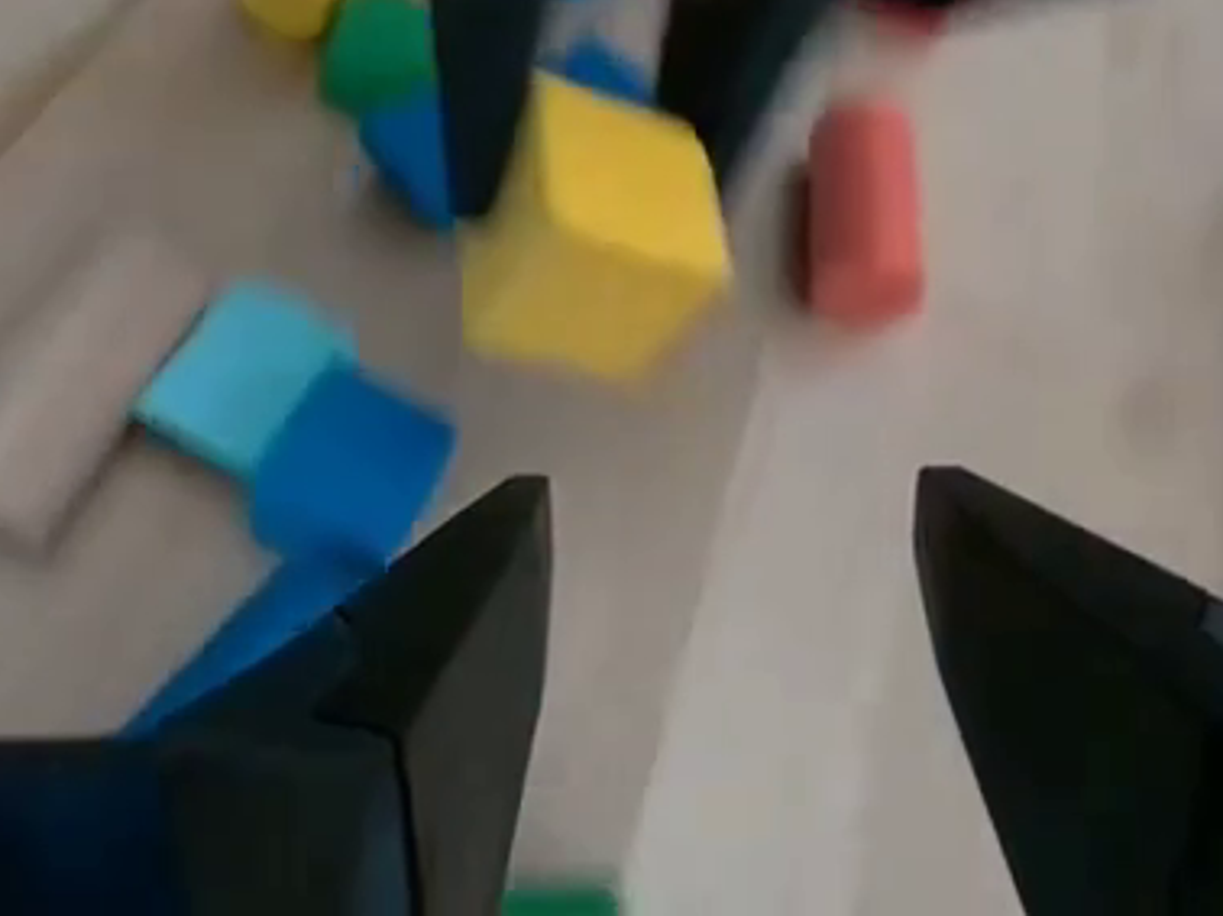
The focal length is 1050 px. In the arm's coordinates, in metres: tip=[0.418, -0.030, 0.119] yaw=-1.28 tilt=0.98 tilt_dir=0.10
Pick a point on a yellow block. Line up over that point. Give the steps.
Yellow block: at (593, 257)
Spot straight below the gripper: (506, 765)
Offset right in the picture ≈ -0.011 m (as if seen from straight overhead; perspective puts the point's pixel right of the landing spot)
Offset up in the picture ≈ 0.044 m
Picture right, in the arm's axes = (cos(yaw), sin(yaw)) = (cos(-1.28), sin(-1.28)) = (0.287, -0.958)
Picture up, in the arm's axes = (-sin(yaw), cos(yaw)) = (0.958, 0.287)
Move = offset right * picture right + offset up * picture up = -0.011 * (0.287, -0.958) + 0.044 * (0.958, 0.287) = (0.039, 0.023) m
New position = tip + move = (0.418, -0.030) + (0.039, 0.023) = (0.457, -0.007) m
Length of the move = sqrt(0.039^2 + 0.023^2) = 0.045 m
Lined up to begin with (within 0.02 m)? 0.045 >= 0.02, so no
